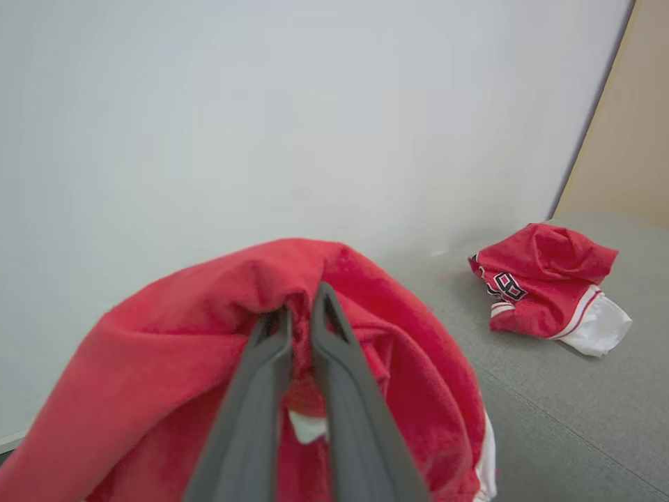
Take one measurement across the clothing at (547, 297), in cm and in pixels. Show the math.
Actual span ≈ 15.1 cm
Edge pixels: (538, 337), (565, 228)
Span in the image = √((565 - 538)² + (337 - 228)²) = 112 px
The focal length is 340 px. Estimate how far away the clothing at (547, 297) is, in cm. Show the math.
Depth = focal length · actual span / span in the image = 340 · 15.1 / 112 = 45.8 cm
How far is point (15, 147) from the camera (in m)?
0.424
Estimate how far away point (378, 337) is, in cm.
10.5
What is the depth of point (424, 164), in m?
0.888
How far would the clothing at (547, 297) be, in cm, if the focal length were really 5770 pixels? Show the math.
Depth = focal length · actual span / span in the image = 5770 · 15.1 / 112 = 777.9 cm
